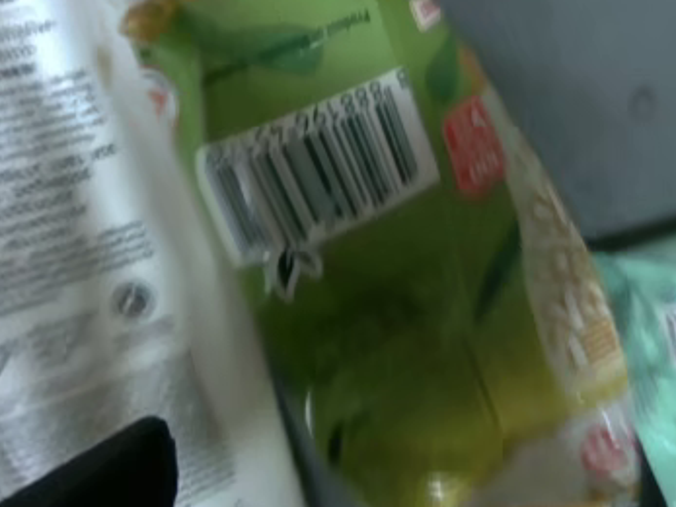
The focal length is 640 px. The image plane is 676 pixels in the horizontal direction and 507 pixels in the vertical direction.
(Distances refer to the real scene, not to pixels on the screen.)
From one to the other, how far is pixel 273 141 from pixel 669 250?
9.8 centimetres

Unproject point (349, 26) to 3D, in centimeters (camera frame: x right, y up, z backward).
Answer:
(0.2, 3.3, -9.1)

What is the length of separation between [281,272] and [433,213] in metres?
0.026

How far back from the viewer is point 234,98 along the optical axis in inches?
3.77

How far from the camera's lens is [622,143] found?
14.3 cm

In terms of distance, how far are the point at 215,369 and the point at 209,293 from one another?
0.051 feet

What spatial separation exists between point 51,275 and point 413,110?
77 mm

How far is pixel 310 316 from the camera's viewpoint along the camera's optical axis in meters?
0.107

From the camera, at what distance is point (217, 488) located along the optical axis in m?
0.134

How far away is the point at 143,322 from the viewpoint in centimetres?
13.3

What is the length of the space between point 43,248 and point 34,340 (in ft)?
0.056

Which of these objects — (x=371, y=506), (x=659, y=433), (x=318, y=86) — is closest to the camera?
(x=318, y=86)

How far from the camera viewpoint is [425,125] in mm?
99

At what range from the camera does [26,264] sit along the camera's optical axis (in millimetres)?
128

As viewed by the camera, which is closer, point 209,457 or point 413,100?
point 413,100

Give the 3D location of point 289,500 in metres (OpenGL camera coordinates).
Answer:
(-0.010, -0.054, -0.143)

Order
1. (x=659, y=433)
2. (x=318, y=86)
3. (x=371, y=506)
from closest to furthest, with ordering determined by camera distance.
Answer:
(x=318, y=86), (x=371, y=506), (x=659, y=433)

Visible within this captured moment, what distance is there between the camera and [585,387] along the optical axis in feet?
0.425

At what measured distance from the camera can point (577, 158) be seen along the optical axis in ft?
0.475

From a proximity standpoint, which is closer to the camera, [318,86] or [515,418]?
[318,86]

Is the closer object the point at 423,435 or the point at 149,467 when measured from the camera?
the point at 149,467

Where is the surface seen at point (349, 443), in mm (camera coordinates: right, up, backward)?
(3, -33, -114)
